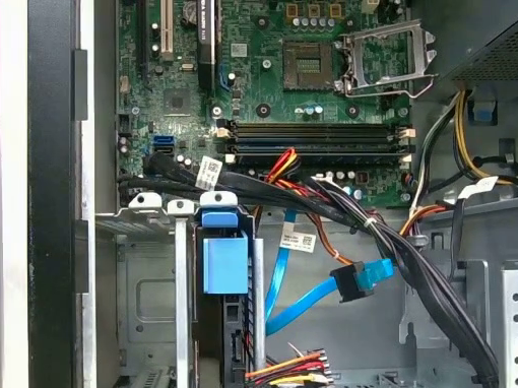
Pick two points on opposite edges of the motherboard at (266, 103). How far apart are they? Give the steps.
True span ≈ 24.2 cm
Endpoints: (118, 103), (409, 103)
Span in the image = 409 - 118 = 291 px
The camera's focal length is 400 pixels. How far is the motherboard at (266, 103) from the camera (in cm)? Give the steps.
Depth = focal length × true span / span in the image = 400 × 24.2 / 291 = 33.3 cm
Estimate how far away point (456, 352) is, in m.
0.29
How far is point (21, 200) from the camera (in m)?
0.34
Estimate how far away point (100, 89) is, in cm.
27.6
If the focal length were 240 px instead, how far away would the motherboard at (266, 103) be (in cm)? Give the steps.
Depth = focal length × true span / span in the image = 240 × 24.2 / 291 = 20.0 cm
